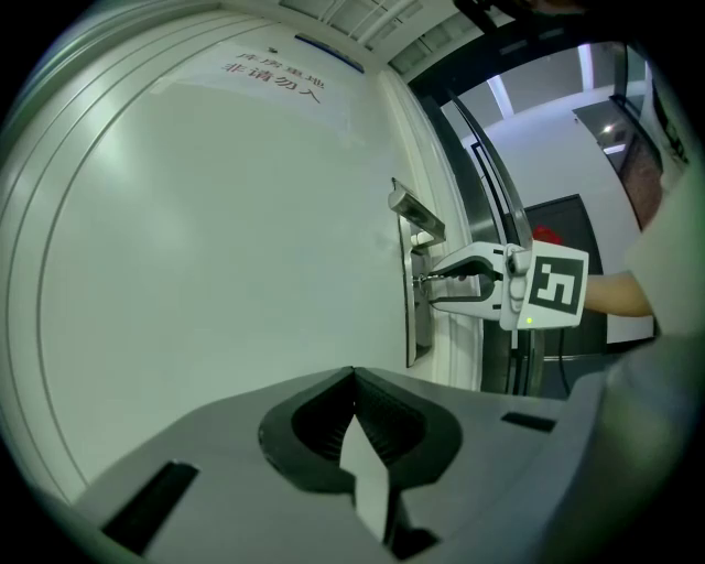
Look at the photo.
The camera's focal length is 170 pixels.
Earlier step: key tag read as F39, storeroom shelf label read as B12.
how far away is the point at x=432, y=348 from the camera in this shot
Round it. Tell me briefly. Close to 0.28 m.
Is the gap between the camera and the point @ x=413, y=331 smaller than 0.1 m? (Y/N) N
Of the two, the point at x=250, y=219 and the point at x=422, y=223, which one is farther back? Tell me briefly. That would be the point at x=422, y=223.
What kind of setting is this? Indoors, at a storeroom door
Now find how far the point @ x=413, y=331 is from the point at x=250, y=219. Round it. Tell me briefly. Approximately 0.26 m.
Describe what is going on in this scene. A white gripper with a square black-and-white marker on it is reaching toward the lock area below the metal handle of a pale door. A person's arm is behind that gripper, and another gripper's jaws are in the foreground. Red and dark Chinese writing is on the upper part of the door, and an indoor area with ceiling lights is visible to the right.
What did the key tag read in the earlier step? F39
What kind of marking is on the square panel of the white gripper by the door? A black-and-white square fiducial marker
